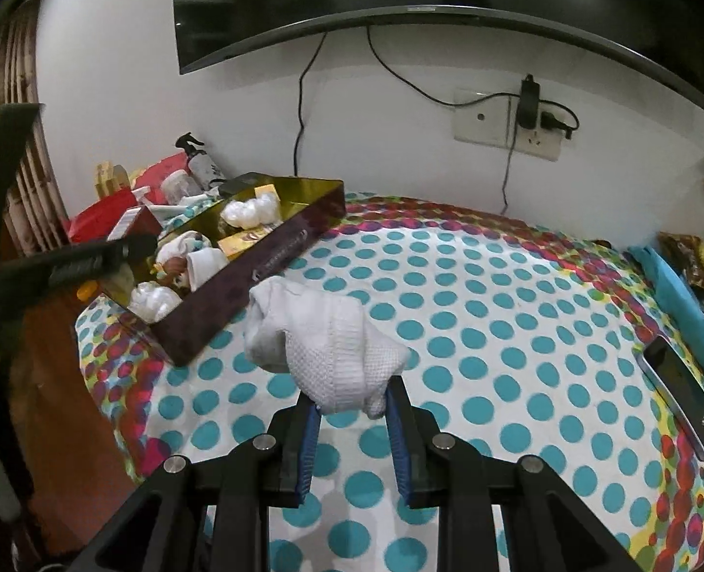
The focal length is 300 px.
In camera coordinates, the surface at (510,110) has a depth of 34 cm.
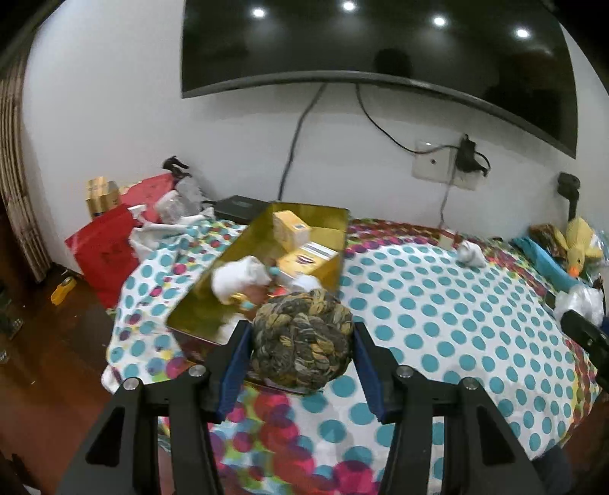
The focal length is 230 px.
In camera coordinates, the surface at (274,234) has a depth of 44 cm.
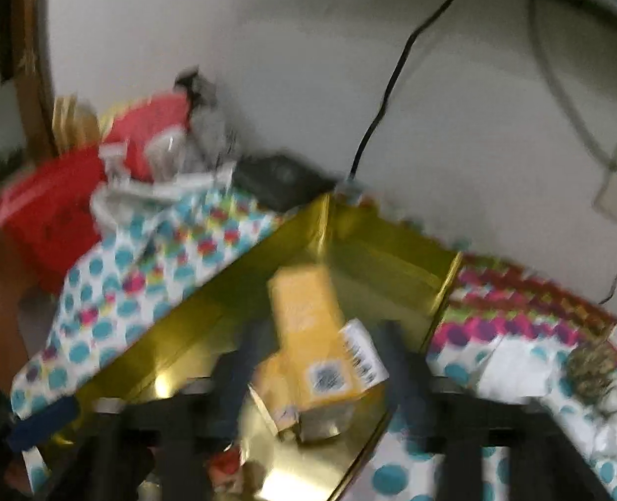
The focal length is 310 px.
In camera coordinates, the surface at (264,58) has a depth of 38 cm.
